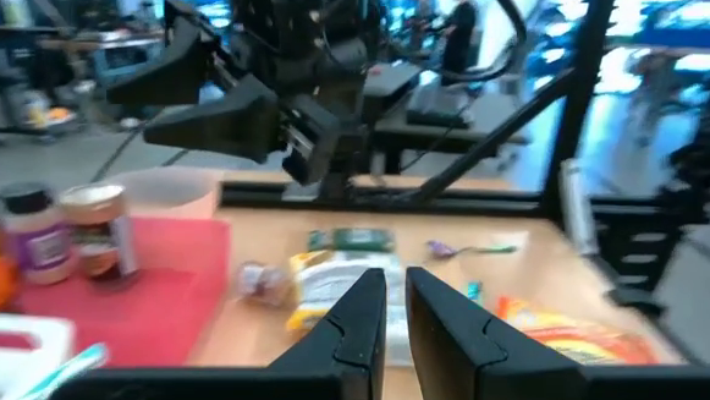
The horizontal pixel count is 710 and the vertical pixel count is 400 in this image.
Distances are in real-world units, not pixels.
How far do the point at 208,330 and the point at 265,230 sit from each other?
0.213 m

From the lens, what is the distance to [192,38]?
0.909 ft

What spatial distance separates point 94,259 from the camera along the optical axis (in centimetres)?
41.8

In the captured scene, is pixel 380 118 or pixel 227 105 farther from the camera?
pixel 380 118

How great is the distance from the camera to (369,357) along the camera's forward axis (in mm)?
61

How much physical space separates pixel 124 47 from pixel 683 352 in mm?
4859

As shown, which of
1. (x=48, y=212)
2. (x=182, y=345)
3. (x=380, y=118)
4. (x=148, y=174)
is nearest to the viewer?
(x=182, y=345)

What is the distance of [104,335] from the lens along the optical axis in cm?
30.6

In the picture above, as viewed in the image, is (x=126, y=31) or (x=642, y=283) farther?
(x=126, y=31)

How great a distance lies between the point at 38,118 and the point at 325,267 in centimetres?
428.7

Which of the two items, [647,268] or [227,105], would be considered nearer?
[227,105]

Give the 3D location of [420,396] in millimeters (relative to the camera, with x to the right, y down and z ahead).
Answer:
(56, 168, 332)

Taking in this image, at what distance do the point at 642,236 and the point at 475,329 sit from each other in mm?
752

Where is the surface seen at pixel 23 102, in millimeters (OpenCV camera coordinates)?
(-2972, -876, 3529)

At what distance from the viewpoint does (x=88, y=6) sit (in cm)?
385.4

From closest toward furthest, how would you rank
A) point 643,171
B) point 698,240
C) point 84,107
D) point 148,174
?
point 148,174, point 698,240, point 643,171, point 84,107

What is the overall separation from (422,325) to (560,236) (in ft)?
1.976

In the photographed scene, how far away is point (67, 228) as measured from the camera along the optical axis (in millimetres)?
411

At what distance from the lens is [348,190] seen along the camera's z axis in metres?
0.665

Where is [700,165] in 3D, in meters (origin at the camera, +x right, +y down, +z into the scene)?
(0.551, -0.054, 0.627)

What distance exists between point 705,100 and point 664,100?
408.5cm

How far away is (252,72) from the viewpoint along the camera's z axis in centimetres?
28.4

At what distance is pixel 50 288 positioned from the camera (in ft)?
1.451
